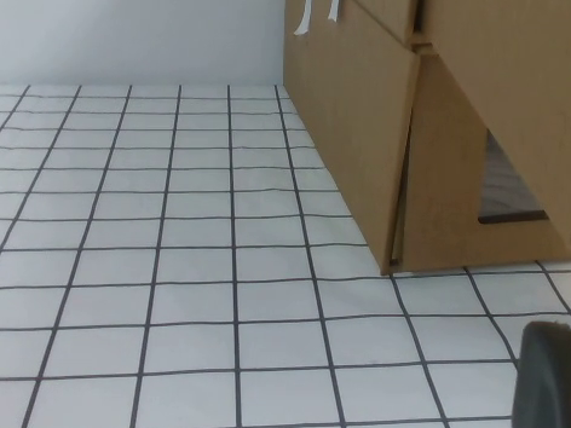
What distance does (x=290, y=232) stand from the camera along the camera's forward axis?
1.429 ft

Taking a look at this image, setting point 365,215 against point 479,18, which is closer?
point 479,18

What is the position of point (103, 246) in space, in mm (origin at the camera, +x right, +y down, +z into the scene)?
(-104, 18, 423)

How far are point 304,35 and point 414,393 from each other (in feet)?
1.067

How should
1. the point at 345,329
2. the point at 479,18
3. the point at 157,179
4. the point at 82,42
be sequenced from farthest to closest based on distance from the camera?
the point at 82,42 → the point at 157,179 → the point at 345,329 → the point at 479,18

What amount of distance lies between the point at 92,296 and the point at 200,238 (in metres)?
0.075

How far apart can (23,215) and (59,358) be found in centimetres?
14.7

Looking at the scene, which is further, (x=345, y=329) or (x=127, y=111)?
(x=127, y=111)

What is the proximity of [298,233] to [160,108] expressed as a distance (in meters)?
0.239

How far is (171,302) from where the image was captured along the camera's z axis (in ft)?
1.228

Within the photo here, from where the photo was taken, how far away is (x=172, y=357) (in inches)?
13.24

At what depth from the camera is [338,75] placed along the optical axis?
46.3 cm

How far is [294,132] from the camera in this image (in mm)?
571

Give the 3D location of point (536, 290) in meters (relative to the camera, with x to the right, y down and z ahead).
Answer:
(0.131, 0.040, 0.383)

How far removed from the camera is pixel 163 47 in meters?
0.652

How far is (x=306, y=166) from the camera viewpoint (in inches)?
20.31

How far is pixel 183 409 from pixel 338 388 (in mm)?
66

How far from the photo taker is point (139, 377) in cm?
32.5

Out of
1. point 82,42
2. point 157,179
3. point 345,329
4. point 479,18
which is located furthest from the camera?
point 82,42

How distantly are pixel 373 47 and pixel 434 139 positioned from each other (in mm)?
65

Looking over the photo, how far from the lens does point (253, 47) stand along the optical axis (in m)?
0.658

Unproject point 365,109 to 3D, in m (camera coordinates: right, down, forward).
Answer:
(0.045, -0.058, 0.407)
